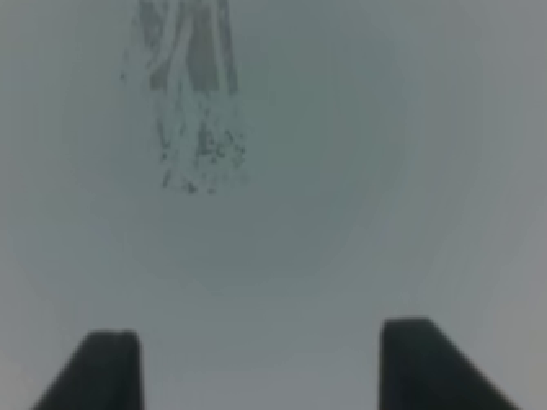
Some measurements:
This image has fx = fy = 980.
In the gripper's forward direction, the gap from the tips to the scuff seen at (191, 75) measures 35 cm.
